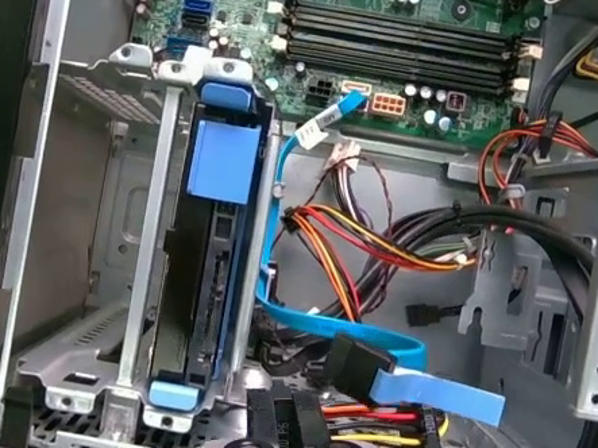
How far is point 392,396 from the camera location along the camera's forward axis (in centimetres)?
13.7

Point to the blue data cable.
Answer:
(357, 344)

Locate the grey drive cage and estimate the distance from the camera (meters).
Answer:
(85,216), 0.305 meters

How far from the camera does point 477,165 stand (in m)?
0.34

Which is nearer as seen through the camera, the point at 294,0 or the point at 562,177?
the point at 562,177

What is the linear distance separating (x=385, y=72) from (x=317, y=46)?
0.143 ft

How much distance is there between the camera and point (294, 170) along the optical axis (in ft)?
1.12

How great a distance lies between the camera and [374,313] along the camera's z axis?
35.3 cm

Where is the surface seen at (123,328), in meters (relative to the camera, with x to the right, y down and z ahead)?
(-0.090, 0.054, 0.268)

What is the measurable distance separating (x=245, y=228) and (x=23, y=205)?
0.08 metres

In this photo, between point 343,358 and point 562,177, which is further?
point 562,177

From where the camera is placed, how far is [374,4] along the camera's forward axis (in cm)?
33.0

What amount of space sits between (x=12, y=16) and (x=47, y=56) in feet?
0.05

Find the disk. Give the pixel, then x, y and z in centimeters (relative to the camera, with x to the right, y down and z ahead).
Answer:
(211,285), at (-3.2, 2.2, 19.2)

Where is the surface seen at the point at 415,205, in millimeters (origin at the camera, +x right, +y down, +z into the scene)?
(73, -12, 348)

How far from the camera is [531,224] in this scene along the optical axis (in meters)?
0.27

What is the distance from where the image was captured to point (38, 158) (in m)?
0.17

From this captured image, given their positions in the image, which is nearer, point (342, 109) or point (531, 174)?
point (342, 109)

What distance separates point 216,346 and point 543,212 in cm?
20.3

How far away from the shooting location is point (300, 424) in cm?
13.2
